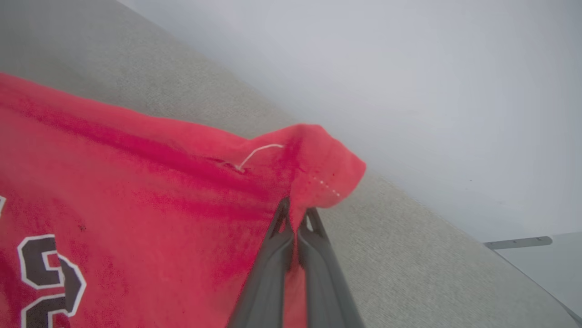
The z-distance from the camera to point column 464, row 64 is 26 cm.
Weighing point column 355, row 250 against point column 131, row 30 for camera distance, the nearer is point column 355, row 250.
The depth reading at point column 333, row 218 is 27 cm.
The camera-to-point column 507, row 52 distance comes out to 23 cm.
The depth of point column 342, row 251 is 26 cm.
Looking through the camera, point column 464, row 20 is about 22 cm away.
